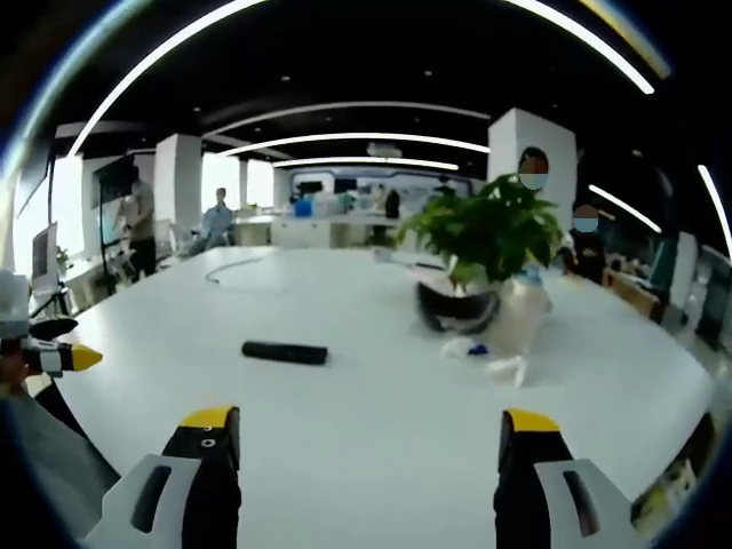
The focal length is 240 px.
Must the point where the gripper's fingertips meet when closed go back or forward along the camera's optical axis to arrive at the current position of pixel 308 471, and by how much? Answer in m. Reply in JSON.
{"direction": "forward", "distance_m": 0.065}

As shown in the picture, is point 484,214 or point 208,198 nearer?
point 484,214

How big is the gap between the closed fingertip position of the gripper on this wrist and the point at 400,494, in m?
0.146

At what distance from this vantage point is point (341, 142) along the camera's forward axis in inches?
197.31

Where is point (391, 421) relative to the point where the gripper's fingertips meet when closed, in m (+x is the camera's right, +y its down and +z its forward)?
(0.017, 0.099, 0.137)

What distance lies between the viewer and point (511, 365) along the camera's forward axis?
12.62 inches

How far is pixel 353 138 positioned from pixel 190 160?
3.757 m

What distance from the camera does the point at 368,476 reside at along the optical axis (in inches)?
7.60

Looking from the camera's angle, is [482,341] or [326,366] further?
[482,341]

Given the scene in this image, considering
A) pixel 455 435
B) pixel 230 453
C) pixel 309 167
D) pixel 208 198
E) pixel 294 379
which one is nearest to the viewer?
pixel 230 453

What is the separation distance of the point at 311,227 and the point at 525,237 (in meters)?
2.709

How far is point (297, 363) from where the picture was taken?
0.363 meters

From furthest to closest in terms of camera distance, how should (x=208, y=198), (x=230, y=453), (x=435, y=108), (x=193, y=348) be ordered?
(x=208, y=198), (x=435, y=108), (x=193, y=348), (x=230, y=453)

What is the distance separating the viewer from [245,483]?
0.164 m

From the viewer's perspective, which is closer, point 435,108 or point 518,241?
point 518,241

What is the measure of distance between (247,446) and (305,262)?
0.777 m

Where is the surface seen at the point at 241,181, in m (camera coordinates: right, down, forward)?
(-3.244, -2.901, 5.100)

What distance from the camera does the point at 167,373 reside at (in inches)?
11.18

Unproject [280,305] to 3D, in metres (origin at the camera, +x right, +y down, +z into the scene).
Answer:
(-0.210, 0.028, 0.555)

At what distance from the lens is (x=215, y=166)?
163.50 inches

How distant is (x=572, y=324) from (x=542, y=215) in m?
0.333

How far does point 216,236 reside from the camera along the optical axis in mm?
2472

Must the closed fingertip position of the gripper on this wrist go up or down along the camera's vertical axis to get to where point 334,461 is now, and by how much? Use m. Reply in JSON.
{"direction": "down", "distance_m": 0.120}

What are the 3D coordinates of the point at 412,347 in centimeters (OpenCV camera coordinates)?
(7.8, 9.4, 41.9)

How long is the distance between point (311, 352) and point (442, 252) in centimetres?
33.5

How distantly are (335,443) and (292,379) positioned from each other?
12.8cm

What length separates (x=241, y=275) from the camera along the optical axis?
76.1 centimetres
